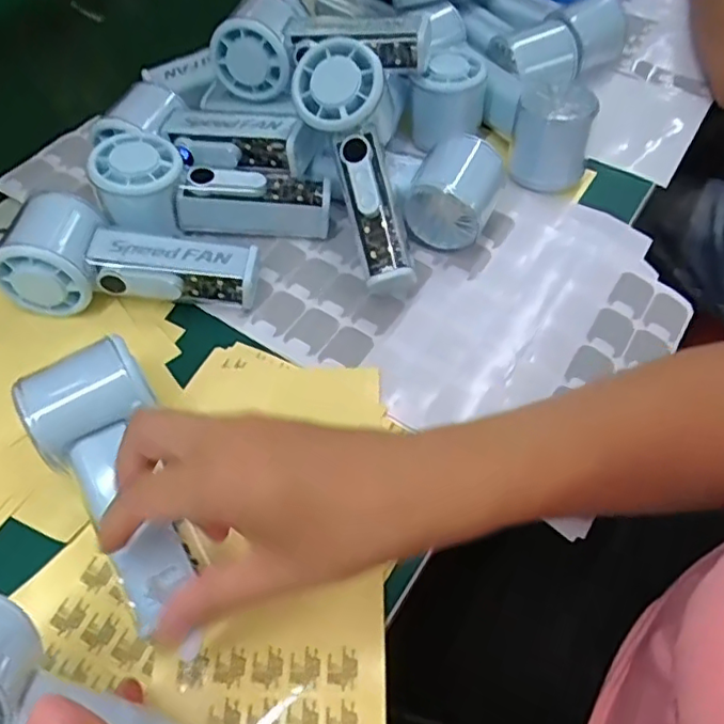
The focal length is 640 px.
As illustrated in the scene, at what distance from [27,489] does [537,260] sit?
0.34m

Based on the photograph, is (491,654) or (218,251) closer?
(218,251)

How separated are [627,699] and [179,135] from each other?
0.46m

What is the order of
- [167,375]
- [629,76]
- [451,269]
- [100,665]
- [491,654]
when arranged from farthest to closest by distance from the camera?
[629,76], [491,654], [451,269], [167,375], [100,665]

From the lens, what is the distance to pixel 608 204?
0.54m

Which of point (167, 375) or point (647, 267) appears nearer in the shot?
point (167, 375)

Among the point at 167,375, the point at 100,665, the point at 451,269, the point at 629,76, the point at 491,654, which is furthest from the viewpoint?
the point at 629,76

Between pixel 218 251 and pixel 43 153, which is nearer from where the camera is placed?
pixel 218 251

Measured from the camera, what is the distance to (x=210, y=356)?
1.281 ft

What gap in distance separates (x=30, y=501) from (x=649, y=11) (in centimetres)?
68.6

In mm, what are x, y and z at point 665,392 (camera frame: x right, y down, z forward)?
(140, 14, 296)

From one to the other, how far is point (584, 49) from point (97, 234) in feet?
1.36

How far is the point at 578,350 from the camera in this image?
1.320 ft

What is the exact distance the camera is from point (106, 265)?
385 millimetres

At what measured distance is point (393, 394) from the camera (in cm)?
38.1

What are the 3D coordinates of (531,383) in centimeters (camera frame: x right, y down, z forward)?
(10.1, 1.3, 38.5)

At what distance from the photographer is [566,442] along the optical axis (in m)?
0.27

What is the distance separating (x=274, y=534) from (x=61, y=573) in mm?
152

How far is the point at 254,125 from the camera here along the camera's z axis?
17.20 inches

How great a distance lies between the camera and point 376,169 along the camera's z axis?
1.306ft

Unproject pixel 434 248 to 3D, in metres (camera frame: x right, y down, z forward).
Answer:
(0.050, -0.079, 0.445)

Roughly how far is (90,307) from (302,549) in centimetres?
25.1

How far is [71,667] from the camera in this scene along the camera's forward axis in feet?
0.95
